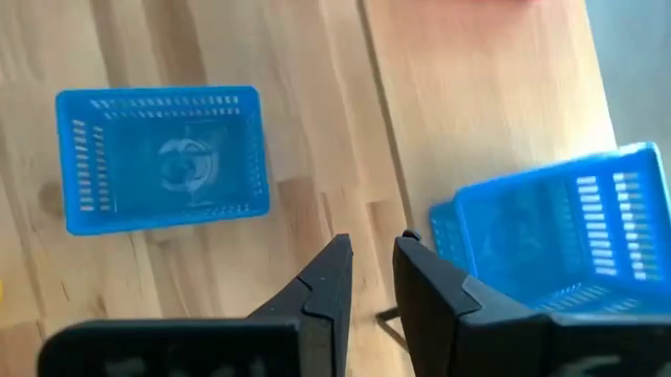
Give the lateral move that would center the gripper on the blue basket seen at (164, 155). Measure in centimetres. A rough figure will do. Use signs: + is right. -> -18
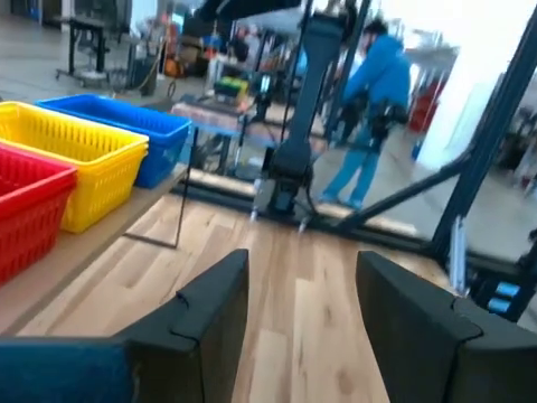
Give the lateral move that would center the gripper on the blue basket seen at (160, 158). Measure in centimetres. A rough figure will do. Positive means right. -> -14
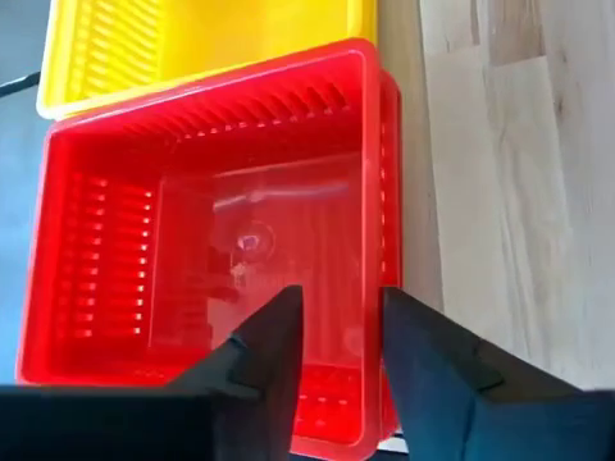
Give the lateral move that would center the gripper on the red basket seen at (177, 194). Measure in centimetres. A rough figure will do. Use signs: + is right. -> -9
